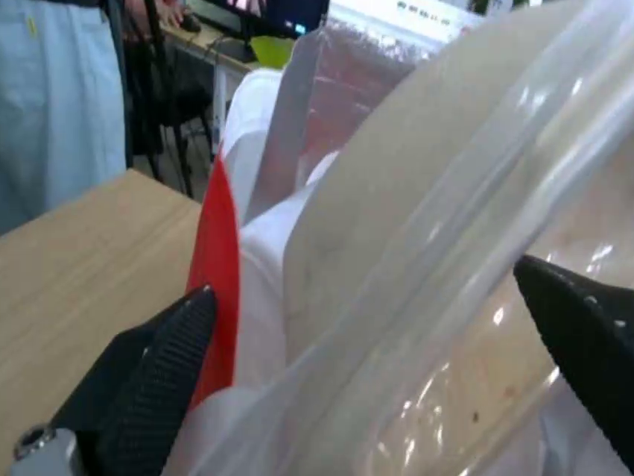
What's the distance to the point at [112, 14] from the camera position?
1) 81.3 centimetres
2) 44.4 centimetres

1)

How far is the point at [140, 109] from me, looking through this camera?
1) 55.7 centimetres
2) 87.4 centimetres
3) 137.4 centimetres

3)

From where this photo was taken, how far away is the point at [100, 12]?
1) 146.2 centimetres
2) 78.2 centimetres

2)

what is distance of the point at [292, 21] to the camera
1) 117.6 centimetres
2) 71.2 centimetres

1)

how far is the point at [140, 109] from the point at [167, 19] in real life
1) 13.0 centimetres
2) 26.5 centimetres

2)

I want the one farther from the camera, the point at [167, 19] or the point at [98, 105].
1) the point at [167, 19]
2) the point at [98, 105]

1)

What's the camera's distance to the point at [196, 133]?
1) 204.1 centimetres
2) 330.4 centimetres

1)

